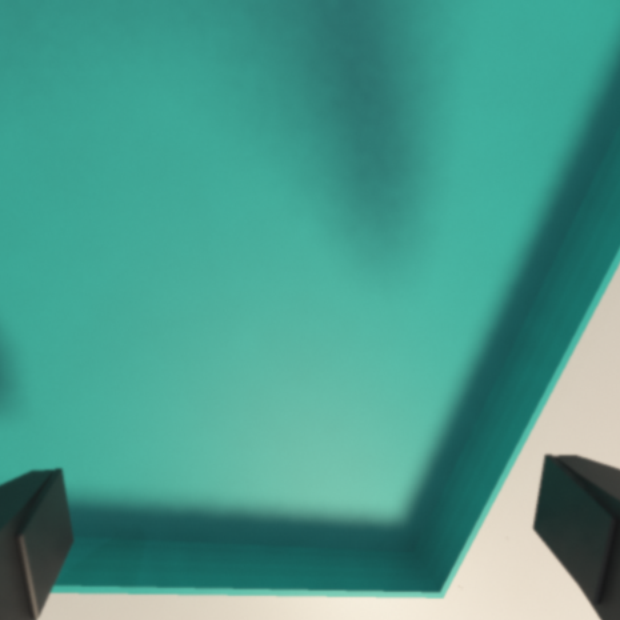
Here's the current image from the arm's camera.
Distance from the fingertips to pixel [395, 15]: 10.0 centimeters.
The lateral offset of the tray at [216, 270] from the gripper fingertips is 1.8 centimeters left.
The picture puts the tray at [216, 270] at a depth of 11.2 centimeters.
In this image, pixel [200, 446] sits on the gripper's left.
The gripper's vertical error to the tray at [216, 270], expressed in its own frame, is 4.3 centimeters up.
